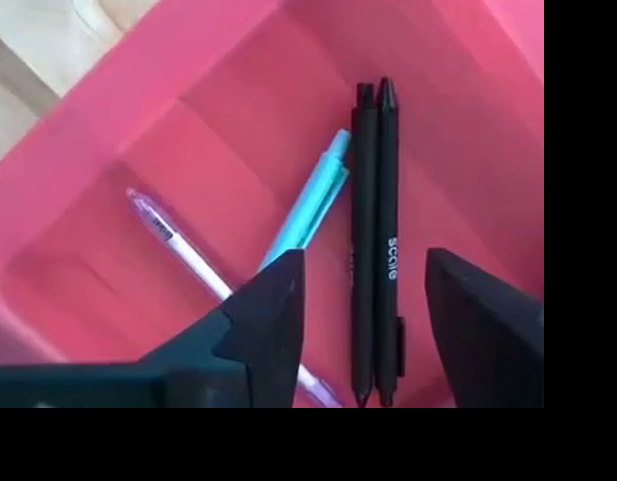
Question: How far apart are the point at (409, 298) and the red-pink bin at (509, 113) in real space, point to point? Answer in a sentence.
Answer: They're about 9.0 cm apart.

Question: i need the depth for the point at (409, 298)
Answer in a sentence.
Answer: It's 19.8 cm away.

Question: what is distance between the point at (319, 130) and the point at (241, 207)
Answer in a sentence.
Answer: I'd say 4.6 cm.

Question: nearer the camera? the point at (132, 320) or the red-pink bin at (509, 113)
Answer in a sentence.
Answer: The red-pink bin at (509, 113) is closer.

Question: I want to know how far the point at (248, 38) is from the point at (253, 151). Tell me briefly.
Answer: Somewhere around 4.4 cm.

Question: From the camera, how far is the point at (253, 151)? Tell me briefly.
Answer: Around 18.7 cm.

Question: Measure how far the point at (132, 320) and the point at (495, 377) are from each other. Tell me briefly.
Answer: Close to 17.3 cm.

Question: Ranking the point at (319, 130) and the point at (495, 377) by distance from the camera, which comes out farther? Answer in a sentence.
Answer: The point at (319, 130) lies farther out.

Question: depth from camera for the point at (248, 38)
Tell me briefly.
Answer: Roughly 17.5 cm.

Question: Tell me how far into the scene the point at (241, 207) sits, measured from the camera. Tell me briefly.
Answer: Somewhere near 19.4 cm.

